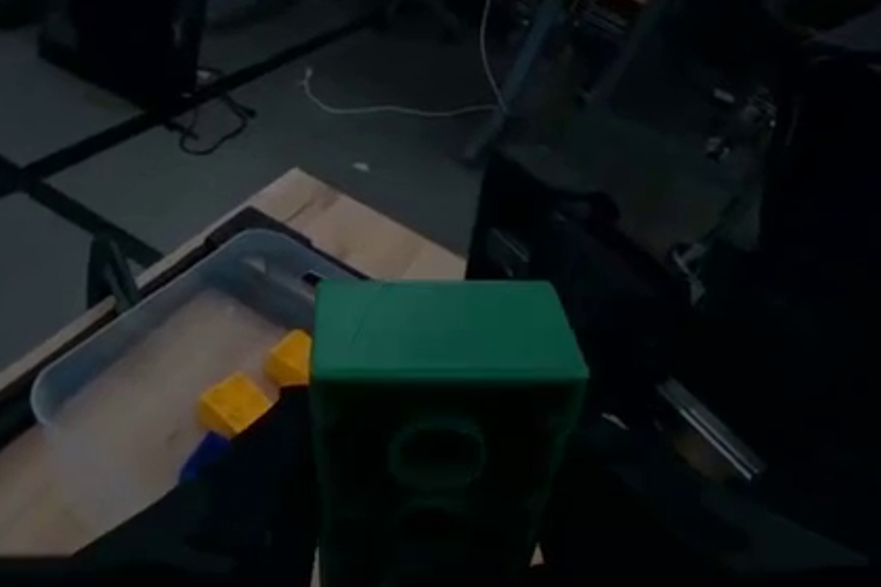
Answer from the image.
<question>Measure the gap from the fingertips to the yellow brick at pixel (231,405). In mm, please.</question>
<answer>about 307 millimetres</answer>
